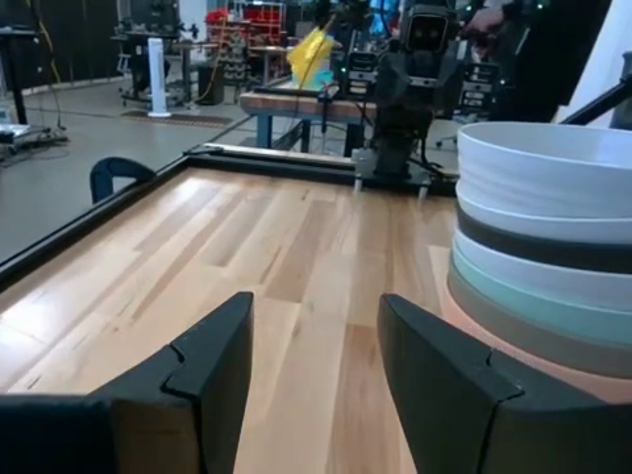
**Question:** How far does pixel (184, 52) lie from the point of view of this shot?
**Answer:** about 504.4 cm

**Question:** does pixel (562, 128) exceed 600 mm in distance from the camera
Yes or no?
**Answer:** no

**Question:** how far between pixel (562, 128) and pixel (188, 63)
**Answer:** about 554.0 cm

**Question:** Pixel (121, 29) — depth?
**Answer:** about 479.3 cm

